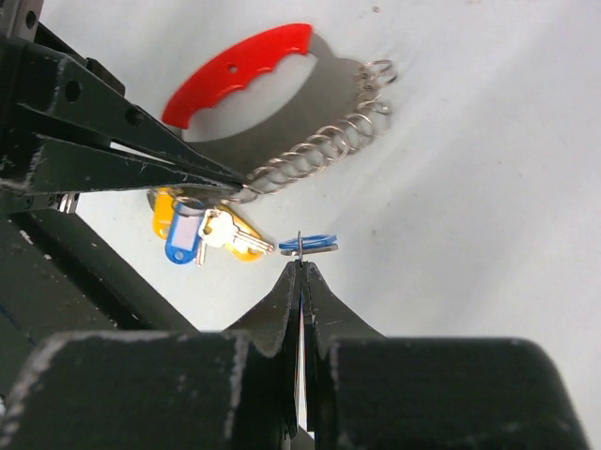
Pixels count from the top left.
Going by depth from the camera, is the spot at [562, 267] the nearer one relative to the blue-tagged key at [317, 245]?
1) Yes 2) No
2)
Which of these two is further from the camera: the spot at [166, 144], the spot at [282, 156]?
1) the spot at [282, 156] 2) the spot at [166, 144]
1)
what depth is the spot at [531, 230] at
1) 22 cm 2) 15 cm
1)
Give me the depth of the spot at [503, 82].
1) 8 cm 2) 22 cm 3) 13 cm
2)
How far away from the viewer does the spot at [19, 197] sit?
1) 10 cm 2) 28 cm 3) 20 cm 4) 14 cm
4)
